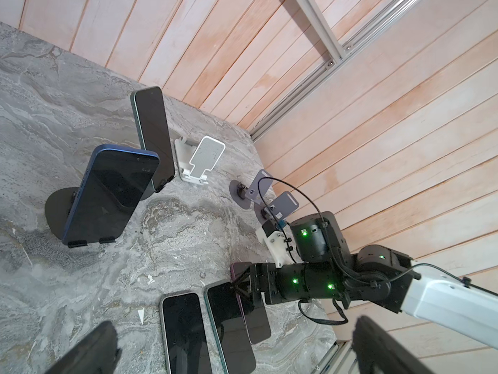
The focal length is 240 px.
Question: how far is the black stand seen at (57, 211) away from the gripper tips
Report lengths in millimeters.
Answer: Around 335 mm.

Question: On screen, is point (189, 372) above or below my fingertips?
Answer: Below.

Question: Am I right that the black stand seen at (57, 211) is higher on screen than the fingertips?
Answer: Yes.

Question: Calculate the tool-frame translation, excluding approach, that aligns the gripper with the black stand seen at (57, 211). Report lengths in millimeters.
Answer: 236 mm to the left; 77 mm down.

